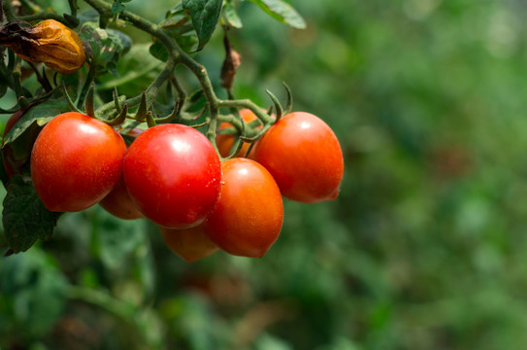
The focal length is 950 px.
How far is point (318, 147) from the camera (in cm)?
45.4
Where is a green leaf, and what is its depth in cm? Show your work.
Location: (37, 117)
Edge pixels: (4, 139), (65, 100)
Span in the image = √((65 - 4)² + (139 - 100)²) = 72 px
Physical span ≈ 3.2 cm
Depth = focal length · physical span / span in the image = 950 · 3.2 / 72 = 42.2 cm
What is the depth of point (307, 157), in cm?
45.0
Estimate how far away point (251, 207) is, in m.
0.43
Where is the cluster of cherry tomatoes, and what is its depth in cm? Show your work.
Location: (187, 177)
Edge pixels: (33, 171), (339, 186)
Span in the image = √((339 - 33)² + (186 - 171)²) = 306 px
Physical span ≈ 13.2 cm
Depth = focal length · physical span / span in the image = 950 · 13.2 / 306 = 41.0 cm
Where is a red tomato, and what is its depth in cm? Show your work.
Location: (173, 175)
Edge pixels: (152, 127), (194, 225)
Span in the image = √((194 - 152)² + (225 - 127)²) = 107 px
Physical span ≈ 4.5 cm
Depth = focal length · physical span / span in the image = 950 · 4.5 / 107 = 40.0 cm
